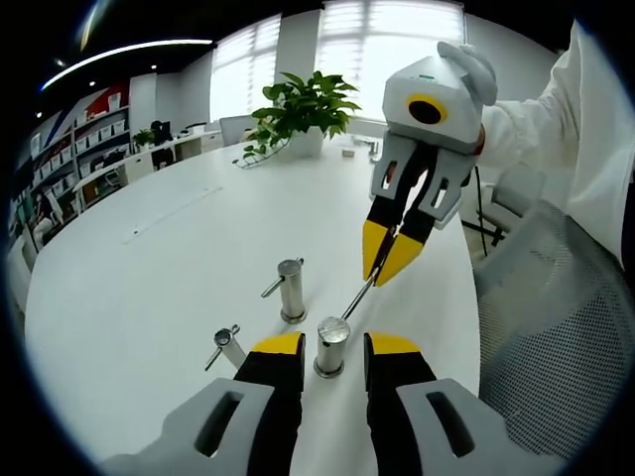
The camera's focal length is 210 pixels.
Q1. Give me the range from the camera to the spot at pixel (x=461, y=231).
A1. Maybe 15.0 in.

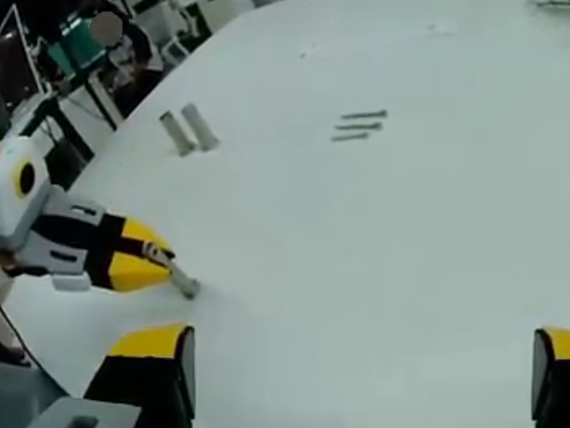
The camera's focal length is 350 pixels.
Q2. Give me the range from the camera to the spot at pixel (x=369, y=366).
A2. Maybe 7.5 in.

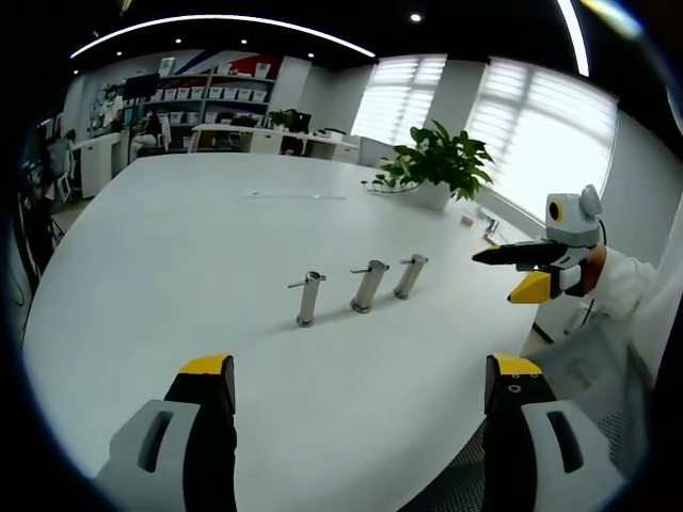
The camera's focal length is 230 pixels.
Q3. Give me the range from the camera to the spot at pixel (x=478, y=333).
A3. Maybe 11.7 in.

